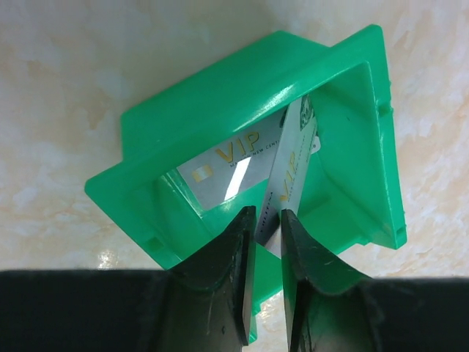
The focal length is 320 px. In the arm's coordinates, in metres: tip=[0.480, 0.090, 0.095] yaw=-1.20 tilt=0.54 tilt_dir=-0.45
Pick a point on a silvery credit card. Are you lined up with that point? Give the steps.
Silvery credit card: at (289, 166)
Where the gripper would land: (232, 170)
Offset right in the picture: about 0.015 m
Offset up in the picture: about 0.020 m
Picture right, in the arm's axes = (cos(yaw), sin(yaw)) = (cos(-1.20), sin(-1.20)) = (0.362, -0.932)
Picture up, in the arm's axes = (-sin(yaw), cos(yaw)) = (0.932, 0.362)
Move = offset right * picture right + offset up * picture up = 0.015 * (0.362, -0.932) + 0.020 * (0.932, 0.362) = (0.024, -0.007) m
New position = tip + move = (0.480, 0.090) + (0.024, -0.007) = (0.504, 0.083) m
Distance to move = sqrt(0.024^2 + (-0.007)^2) = 0.025 m
Lined up (within 0.02 m)? 0.025 >= 0.02, so no
